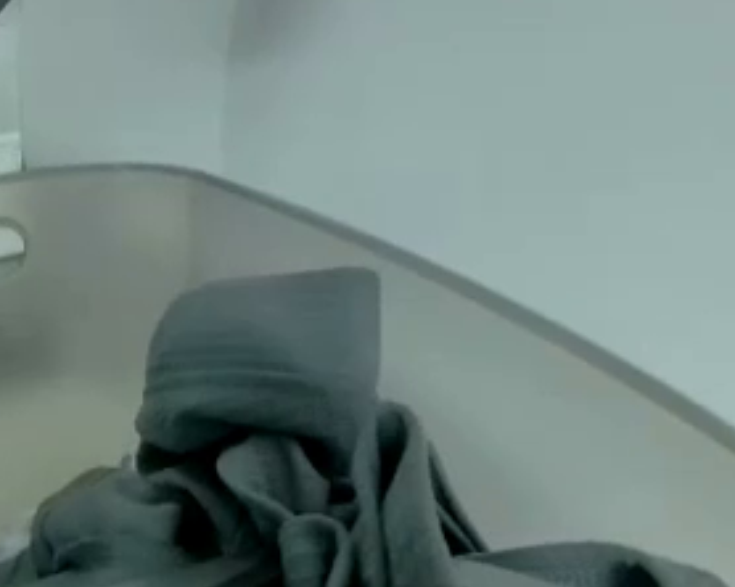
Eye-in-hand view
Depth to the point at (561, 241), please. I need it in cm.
The estimated depth of the point at (561, 241) from the camera is 20.4 cm.
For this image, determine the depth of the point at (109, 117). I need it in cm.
From the lens, the point at (109, 117) is about 31.9 cm away.
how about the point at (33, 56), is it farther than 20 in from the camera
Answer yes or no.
No.
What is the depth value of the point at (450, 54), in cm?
The depth of the point at (450, 54) is 22.0 cm.
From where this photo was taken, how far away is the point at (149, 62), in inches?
The estimated depth of the point at (149, 62) from the camera is 12.8 in.
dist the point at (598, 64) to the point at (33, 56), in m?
distance from the point at (598, 64) to the point at (33, 56) is roughly 0.403 m
